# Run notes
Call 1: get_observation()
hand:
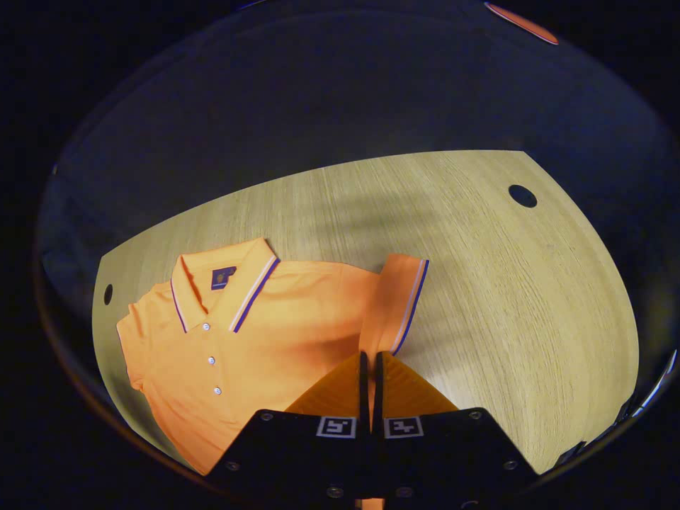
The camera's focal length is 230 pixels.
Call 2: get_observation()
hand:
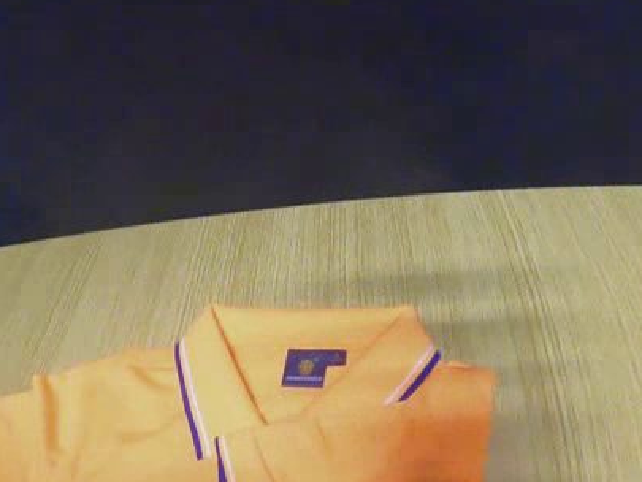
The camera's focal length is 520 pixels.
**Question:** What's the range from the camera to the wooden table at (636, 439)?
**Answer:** 0.251 m.

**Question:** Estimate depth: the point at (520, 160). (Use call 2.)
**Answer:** 0.417 m.

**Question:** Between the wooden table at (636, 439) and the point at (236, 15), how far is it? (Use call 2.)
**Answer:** 0.400 m.

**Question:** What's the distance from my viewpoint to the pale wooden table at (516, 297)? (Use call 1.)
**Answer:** 0.199 m.

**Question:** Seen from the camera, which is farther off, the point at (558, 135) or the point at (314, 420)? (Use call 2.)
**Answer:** The point at (558, 135).

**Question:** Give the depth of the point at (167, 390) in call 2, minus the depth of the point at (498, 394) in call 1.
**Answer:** 0.179 m.

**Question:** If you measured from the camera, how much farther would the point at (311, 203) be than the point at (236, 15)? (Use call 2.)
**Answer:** 0.159 m.

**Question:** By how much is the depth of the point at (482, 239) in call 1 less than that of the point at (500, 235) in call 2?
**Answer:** 0.163 m.

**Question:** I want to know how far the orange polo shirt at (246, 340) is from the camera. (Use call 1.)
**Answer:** 0.215 m.

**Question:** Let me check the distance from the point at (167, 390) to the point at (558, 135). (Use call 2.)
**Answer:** 0.384 m.

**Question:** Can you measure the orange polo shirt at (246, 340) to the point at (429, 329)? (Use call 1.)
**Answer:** 0.193 m.

